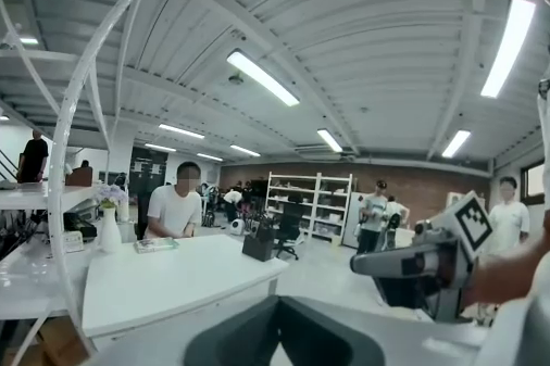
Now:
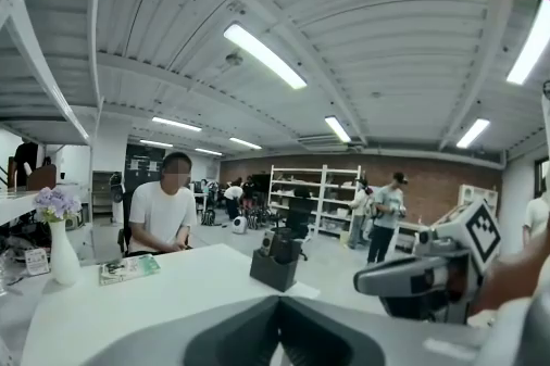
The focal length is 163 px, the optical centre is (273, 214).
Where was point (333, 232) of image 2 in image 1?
[325, 236]
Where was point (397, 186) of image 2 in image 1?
[380, 192]
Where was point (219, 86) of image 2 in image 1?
[222, 99]
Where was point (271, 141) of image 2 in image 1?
[269, 149]
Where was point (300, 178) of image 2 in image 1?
[296, 185]
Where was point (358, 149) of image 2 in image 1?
[350, 158]
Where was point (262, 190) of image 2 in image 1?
[260, 195]
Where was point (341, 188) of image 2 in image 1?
[334, 195]
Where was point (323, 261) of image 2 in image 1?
[316, 262]
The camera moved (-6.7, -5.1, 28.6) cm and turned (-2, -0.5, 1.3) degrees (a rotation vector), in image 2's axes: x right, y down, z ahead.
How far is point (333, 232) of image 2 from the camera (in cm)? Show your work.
In image 1: (325, 236)
Lens distortion: small
With the camera's turn undone = (325, 236) rotated by (2, 0.5, -1.3) degrees = (327, 229)
Parallax in x = 327 - 333 = -6 px, too small to triangulate
Estimated depth: about 421.1 cm
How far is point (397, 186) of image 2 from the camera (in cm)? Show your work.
In image 1: (380, 192)
Lens distortion: too large to triangulate
Estimated depth: about 199.8 cm
